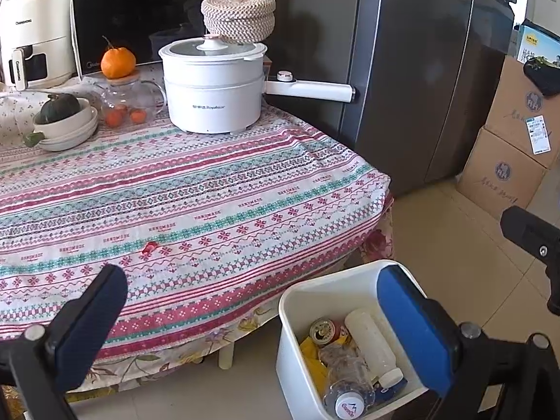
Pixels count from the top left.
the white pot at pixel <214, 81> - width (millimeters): 210
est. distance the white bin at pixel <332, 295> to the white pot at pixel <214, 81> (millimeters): 443
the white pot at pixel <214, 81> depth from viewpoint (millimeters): 551
